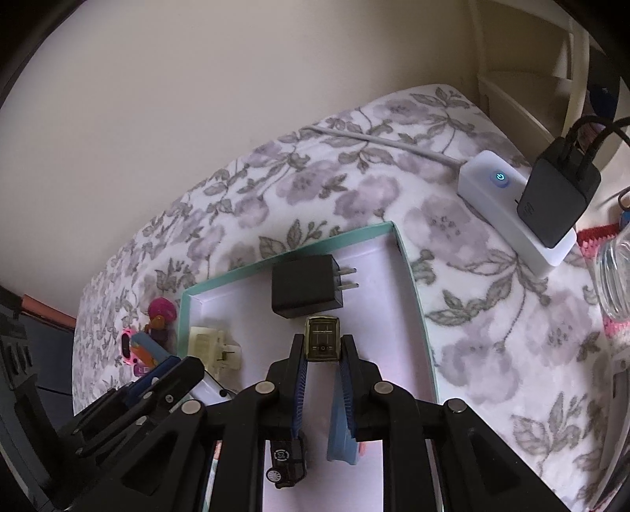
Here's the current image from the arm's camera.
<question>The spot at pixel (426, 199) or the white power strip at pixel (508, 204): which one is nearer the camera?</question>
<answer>The white power strip at pixel (508, 204).</answer>
